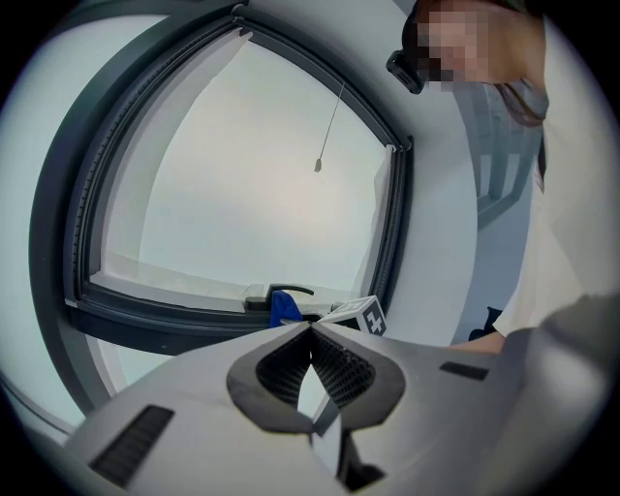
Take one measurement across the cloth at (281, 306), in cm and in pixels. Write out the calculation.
Actual size ~ 5.8 cm
Endpoints: (270, 309), (297, 304)
Size in the image = sqrt((297 - 270)**2 + (309 - 304)**2) = 27 px
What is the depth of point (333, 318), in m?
0.187
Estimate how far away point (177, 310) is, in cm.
19.3
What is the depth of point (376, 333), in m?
0.177
